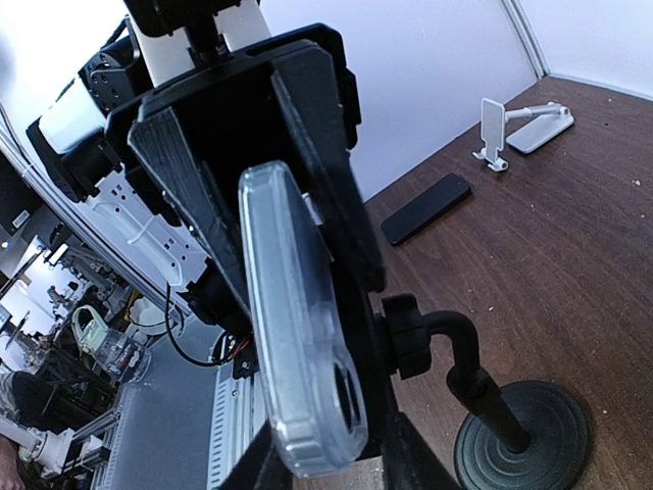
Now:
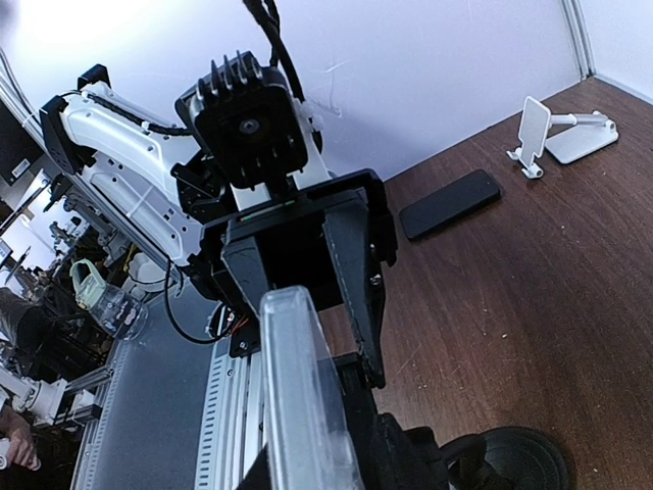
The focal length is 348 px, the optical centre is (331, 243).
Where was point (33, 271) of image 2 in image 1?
[33, 336]
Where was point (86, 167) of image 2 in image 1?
[90, 197]
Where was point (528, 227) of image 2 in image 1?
[499, 212]
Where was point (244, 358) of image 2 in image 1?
[247, 378]
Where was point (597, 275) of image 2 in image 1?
[570, 238]
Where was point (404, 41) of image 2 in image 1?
[368, 69]
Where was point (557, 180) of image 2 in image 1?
[522, 168]
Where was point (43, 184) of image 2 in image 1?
[38, 250]
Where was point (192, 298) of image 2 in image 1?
[193, 334]
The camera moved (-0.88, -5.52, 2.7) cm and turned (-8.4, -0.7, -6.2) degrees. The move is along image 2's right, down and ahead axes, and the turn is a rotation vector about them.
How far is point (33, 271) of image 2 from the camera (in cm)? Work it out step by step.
In image 1: (33, 336)
Lens distortion: too large to triangulate
Depth by eye ≈ 264.8 cm
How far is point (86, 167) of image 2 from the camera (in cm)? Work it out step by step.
In image 1: (90, 197)
Lens distortion: too large to triangulate
Depth by eye ≈ 34.4 cm
